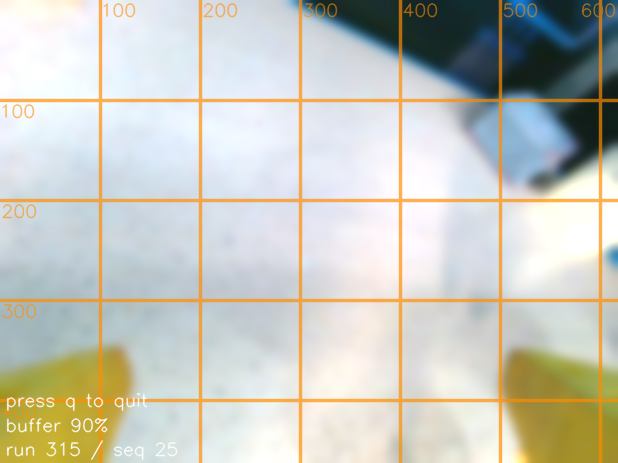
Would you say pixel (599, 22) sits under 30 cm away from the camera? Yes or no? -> No
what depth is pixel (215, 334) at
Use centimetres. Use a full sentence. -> The z-distance from the camera to pixel (215, 334) is 23.4 cm.
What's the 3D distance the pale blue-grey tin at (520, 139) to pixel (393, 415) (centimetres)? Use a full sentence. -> The actual distance between the pale blue-grey tin at (520, 139) and pixel (393, 415) is close to 47.0 cm.
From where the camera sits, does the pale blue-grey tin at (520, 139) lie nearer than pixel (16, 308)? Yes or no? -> No
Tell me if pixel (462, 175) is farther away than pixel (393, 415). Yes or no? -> Yes
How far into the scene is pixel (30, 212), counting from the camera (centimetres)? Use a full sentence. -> The distance between the lens and pixel (30, 212) is 21.5 cm.
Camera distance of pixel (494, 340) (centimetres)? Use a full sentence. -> Along the camera's viewing axis, pixel (494, 340) is 37.2 cm out.
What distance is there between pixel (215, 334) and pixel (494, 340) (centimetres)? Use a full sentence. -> Taking depth into account, pixel (215, 334) and pixel (494, 340) are 28.4 cm apart.
